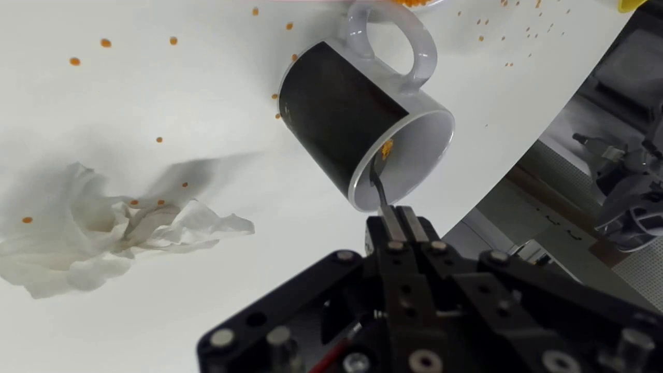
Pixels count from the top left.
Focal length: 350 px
Which is nearer to the camera, would you say: point x=615, y=321 or the black mug at x=337, y=114? Tell me briefly.
Point x=615, y=321, I think.
Estimate the distance between the camera and point x=301, y=161. (in cm) Tell me briefly.
Its depth is about 34 cm.
What is the true 3D distance from point x=301, y=161 to the black mug at x=337, y=114? (in cm) Tell me briefly.
Just about 12 cm.
What is the distance between point x=126, y=292 and point x=94, y=126, measured point to point? (in cm) Tell me briefly.
About 19 cm apart.
How far into the scene is point x=460, y=153, counting from the camera? (in cm) Tell me briefly.
I'd say 55 cm.
What is the distance between the camera and point x=126, y=292? (in cm) Tell me briefly.
33 cm.
Is point x=94, y=126 located more distant from the camera compared to point x=282, y=75?
No.
